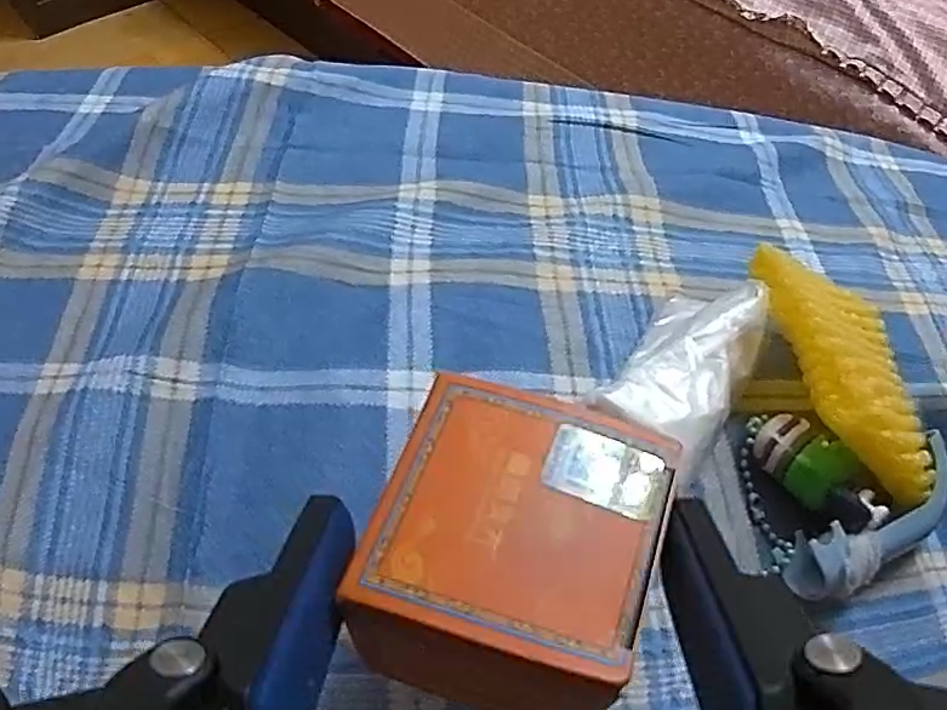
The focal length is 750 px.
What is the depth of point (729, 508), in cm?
19.7
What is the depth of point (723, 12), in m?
0.753
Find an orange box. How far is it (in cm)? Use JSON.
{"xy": [492, 585], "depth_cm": 10.0}
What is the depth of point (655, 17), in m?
0.800
